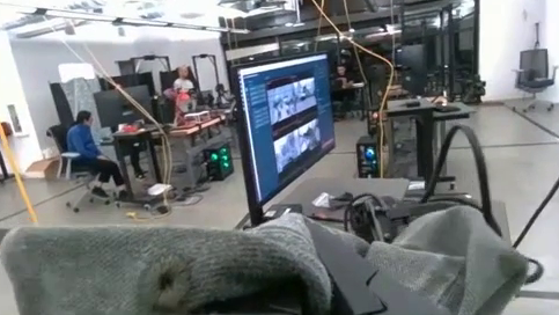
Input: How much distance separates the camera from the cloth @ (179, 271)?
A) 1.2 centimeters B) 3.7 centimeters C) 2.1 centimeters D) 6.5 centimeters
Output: D
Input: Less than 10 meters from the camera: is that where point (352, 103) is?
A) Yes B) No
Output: A
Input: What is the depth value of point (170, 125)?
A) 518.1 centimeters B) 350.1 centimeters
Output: A
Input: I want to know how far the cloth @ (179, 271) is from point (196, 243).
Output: 0.6 centimeters.
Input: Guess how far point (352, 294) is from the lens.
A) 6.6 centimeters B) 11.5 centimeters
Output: A
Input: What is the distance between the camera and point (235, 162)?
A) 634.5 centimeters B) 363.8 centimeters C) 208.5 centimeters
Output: A
